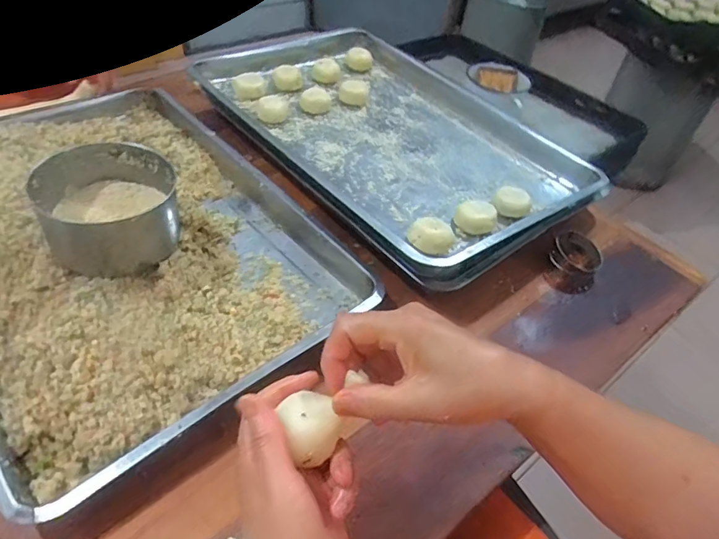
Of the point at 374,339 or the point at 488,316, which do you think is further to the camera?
the point at 488,316

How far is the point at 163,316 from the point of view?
516mm

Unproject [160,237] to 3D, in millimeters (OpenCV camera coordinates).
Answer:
(-222, -36, 545)

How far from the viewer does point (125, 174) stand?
22.29 inches

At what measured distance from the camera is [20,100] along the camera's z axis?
82.0 cm

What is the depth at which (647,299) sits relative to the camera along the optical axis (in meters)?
0.64

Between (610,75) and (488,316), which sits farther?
(610,75)

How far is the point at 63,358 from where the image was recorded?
43.0cm

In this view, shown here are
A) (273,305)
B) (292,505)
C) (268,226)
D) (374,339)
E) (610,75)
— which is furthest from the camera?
(610,75)

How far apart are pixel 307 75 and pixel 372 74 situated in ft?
0.43

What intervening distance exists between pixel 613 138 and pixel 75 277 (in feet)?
3.83

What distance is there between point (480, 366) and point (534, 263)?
38.8 cm

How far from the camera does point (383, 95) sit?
2.992 ft

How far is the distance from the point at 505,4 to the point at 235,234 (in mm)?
2027

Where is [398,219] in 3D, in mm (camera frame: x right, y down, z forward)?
(51, -66, 644)

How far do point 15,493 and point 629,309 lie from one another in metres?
0.67

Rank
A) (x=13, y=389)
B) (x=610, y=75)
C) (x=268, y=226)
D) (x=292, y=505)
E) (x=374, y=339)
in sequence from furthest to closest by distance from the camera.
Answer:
(x=610, y=75) > (x=268, y=226) > (x=13, y=389) > (x=374, y=339) > (x=292, y=505)

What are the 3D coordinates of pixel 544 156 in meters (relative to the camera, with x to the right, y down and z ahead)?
(0.304, -0.186, 0.803)

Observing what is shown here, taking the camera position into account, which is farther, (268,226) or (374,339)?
(268,226)

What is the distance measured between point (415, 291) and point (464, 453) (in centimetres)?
20.9

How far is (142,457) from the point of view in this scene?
401mm

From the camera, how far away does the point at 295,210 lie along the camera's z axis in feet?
2.06

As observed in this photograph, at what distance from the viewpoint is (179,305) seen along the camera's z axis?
1.735 feet
